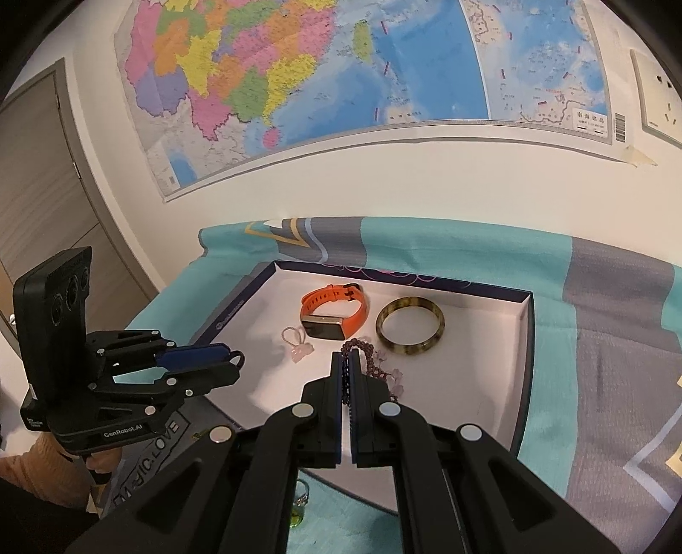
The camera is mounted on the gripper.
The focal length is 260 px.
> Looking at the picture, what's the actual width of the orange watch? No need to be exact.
7 cm.
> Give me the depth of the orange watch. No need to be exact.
23 cm.
